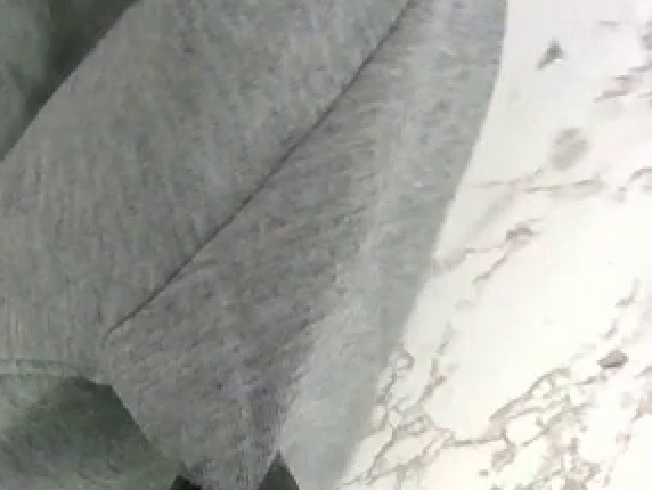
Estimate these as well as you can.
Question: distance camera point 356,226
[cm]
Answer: 14.5cm.

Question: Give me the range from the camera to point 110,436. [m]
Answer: 0.141m.

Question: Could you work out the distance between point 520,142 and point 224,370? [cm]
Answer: 17.5cm.

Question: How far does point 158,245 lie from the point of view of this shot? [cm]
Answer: 13.5cm.

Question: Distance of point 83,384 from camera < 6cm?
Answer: No.

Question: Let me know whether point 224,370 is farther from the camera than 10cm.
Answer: Yes.

